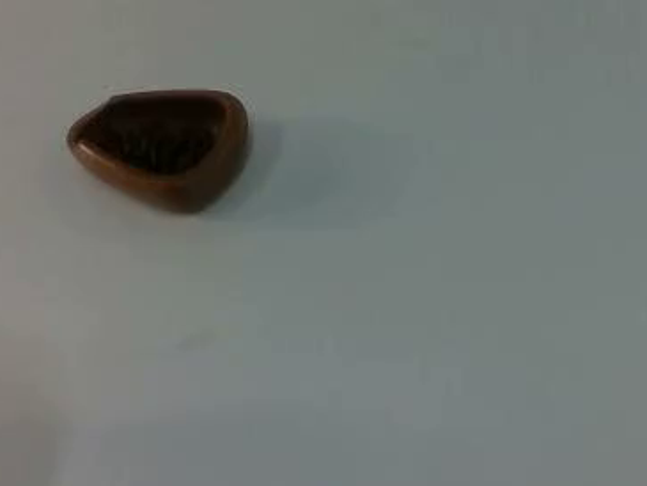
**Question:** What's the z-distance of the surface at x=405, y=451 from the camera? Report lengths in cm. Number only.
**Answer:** 44.1

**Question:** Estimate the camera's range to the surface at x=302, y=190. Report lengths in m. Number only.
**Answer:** 0.554

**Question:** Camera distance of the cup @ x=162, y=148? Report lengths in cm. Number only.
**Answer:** 56.5

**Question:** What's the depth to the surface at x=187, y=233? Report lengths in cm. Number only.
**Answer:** 54.4

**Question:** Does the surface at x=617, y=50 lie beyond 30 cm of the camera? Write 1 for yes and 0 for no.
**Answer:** 1

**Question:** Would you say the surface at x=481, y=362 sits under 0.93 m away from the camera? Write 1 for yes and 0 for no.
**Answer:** 1

